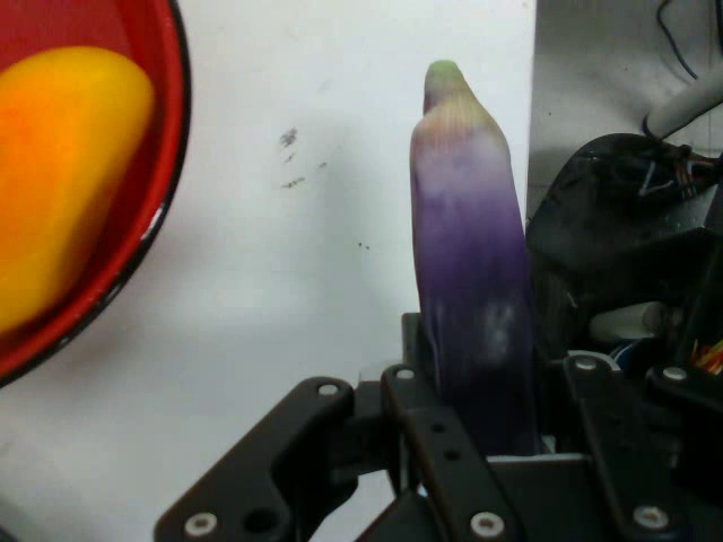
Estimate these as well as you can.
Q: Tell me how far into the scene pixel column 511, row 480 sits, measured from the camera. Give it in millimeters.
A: 114 mm
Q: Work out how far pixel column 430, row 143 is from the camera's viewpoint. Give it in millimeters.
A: 168 mm
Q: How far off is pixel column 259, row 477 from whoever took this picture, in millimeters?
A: 115 mm
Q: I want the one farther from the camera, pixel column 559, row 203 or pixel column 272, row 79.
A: pixel column 559, row 203
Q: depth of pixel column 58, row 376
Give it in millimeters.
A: 271 mm
